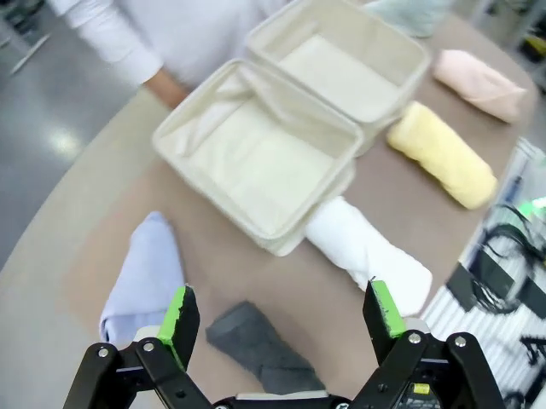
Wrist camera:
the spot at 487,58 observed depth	23.6 inches
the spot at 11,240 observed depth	61.4 inches
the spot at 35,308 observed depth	55.4 inches
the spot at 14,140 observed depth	69.8 inches
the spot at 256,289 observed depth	20.7 inches
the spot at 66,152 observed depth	65.7 inches
